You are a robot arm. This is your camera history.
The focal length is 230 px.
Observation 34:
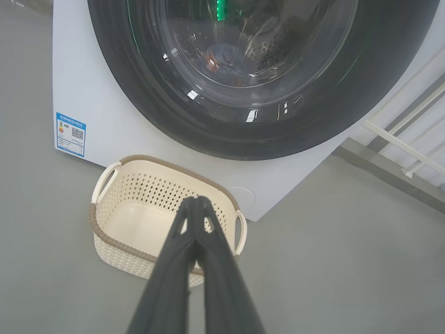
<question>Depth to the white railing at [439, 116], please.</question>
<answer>The white railing at [439, 116] lies at roughly 149.5 centimetres from the camera.</answer>
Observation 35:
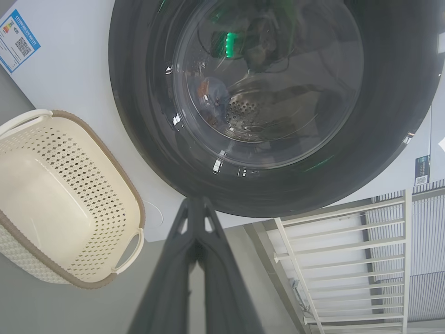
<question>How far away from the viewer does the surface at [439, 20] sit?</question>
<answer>Seen from the camera, the surface at [439, 20] lies at a depth of 29.5 centimetres.</answer>
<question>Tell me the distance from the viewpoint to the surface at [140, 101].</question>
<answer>From the viewpoint of this photo, the surface at [140, 101] is 38.3 centimetres away.</answer>
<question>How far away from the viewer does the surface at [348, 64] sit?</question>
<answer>Measured from the camera, the surface at [348, 64] is 36.6 centimetres away.</answer>
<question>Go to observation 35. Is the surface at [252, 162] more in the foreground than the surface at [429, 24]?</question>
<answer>No</answer>
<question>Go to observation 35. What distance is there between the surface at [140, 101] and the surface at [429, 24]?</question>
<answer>Between the surface at [140, 101] and the surface at [429, 24], the distance is 41.5 centimetres.</answer>
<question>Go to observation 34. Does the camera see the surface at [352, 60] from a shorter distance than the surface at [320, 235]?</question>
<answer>Yes</answer>
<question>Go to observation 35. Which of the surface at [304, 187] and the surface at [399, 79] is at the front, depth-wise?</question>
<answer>Of the surface at [304, 187] and the surface at [399, 79], nearest the camera position is the surface at [399, 79].</answer>
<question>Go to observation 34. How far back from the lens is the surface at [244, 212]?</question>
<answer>From where the picture was taken, the surface at [244, 212] is about 67.1 centimetres away.</answer>
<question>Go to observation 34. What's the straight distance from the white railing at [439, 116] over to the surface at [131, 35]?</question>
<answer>The Euclidean distance from the white railing at [439, 116] to the surface at [131, 35] measures 188.9 centimetres.</answer>
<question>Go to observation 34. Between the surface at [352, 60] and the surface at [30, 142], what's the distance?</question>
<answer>Straight-line distance, the surface at [352, 60] to the surface at [30, 142]: 72.1 centimetres.</answer>
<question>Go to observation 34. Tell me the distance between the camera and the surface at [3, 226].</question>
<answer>The z-distance from the camera to the surface at [3, 226] is 39.1 centimetres.</answer>
